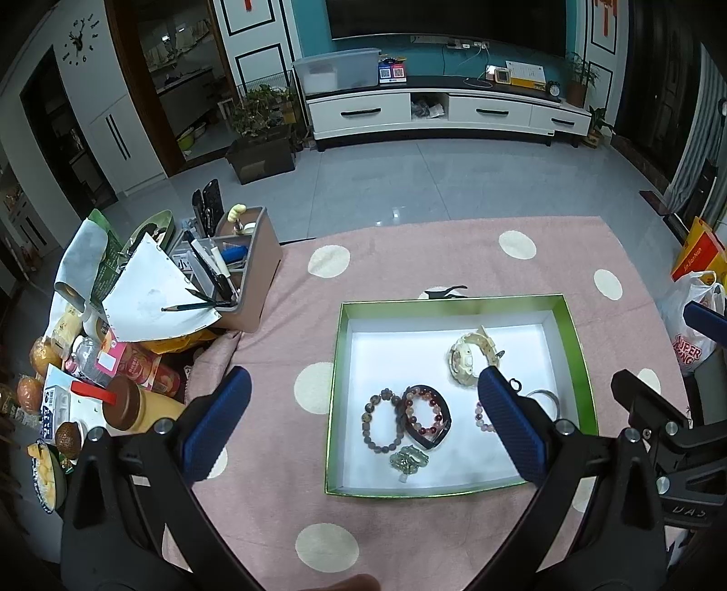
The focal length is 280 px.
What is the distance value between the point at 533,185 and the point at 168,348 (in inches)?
65.58

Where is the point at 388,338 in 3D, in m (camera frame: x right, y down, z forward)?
(0.032, 0.065, 0.358)

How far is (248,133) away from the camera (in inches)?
58.82

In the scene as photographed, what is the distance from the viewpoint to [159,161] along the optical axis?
5.765ft

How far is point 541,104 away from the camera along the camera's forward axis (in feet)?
4.183

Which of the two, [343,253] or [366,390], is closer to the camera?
[366,390]

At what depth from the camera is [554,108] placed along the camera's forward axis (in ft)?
4.182

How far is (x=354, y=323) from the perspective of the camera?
0.346m

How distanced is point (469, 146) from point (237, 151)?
1438mm

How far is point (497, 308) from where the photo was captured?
30.8cm

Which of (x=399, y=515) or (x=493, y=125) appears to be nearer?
(x=399, y=515)

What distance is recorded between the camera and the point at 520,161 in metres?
1.415

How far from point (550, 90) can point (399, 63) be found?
1136 mm

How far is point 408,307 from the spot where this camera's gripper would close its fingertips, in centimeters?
18.9

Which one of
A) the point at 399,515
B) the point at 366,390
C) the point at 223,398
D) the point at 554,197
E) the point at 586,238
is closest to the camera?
the point at 223,398

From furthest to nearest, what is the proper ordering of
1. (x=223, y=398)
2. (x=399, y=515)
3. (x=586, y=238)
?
(x=586, y=238), (x=399, y=515), (x=223, y=398)

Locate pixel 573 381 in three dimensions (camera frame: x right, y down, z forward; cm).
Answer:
(24.4, 10.9, 24.4)

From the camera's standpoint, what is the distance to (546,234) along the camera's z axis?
1.434 ft

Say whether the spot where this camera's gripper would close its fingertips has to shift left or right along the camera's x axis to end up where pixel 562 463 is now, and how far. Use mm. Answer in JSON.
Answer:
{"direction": "right", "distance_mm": 52}

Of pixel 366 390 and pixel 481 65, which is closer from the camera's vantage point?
pixel 366 390

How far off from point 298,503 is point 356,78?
5.822 feet

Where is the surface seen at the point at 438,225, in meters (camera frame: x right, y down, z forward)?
(0.130, -0.109, 0.466)

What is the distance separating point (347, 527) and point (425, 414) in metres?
0.164

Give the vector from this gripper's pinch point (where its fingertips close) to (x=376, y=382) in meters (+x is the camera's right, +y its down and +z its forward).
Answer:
(0.017, 0.080, 0.195)

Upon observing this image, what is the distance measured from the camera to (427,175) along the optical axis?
1.364 meters

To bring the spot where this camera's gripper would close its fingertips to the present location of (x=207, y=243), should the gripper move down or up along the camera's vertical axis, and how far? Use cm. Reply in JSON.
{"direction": "up", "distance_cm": 9.8}

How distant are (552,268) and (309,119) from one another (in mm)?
1657
